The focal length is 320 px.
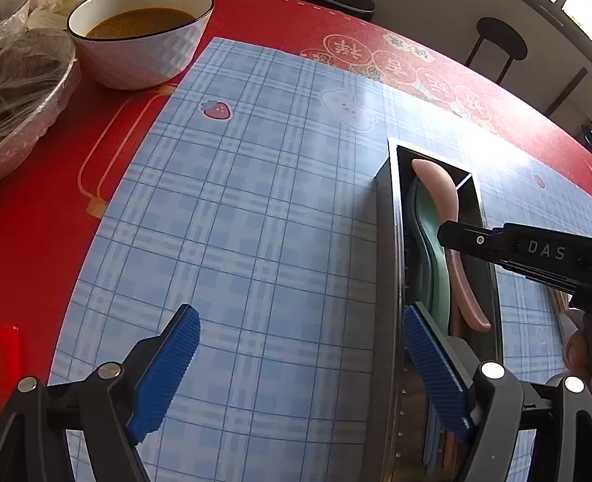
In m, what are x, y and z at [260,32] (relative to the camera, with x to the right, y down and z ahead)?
(-0.048, -0.273, 0.350)

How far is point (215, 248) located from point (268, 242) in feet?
0.125

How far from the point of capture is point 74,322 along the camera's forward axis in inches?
6.44

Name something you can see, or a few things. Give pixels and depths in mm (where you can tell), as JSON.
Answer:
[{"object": "red lighter", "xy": [6, 358]}, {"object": "pink spoon", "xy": [448, 209], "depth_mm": 230}, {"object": "tray", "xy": [383, 291], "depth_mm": 209}]

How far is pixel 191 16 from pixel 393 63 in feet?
0.943

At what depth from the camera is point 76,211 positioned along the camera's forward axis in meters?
0.194

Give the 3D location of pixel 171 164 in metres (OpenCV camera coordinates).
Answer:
(-0.098, -0.059, 0.231)

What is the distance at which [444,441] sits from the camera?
183mm

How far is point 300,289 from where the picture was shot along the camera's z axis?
8.43 inches

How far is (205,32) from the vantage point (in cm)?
32.4

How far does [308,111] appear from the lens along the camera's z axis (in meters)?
0.295

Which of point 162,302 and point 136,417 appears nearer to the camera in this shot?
point 136,417

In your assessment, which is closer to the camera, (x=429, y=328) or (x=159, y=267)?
(x=429, y=328)

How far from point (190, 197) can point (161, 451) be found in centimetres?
17.5

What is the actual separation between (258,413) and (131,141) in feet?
0.747

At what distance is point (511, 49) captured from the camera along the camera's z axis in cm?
87.2

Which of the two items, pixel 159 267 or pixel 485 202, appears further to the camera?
pixel 485 202

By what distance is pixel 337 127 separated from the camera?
295 millimetres
